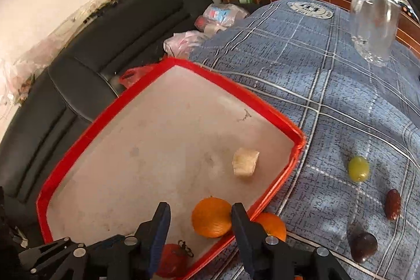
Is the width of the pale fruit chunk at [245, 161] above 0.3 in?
Yep

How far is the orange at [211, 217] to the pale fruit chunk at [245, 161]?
2.4 in

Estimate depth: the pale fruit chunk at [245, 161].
5.7 in

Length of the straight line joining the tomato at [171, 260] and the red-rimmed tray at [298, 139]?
5.8 in

